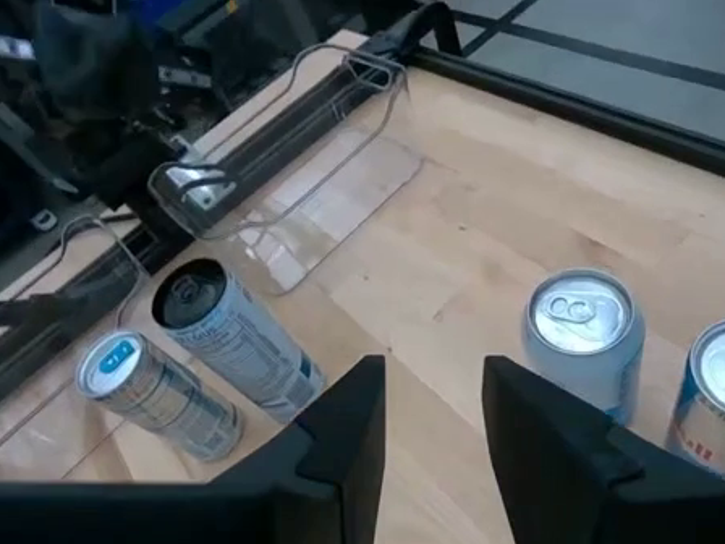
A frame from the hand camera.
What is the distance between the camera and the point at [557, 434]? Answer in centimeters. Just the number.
6.9
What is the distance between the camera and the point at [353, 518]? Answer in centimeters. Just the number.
6.6
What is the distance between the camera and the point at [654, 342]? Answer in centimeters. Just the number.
36.7
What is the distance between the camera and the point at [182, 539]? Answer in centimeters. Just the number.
3.6
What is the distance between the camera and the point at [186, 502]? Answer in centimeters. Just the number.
3.5
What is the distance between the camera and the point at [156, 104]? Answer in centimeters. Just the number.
39.6
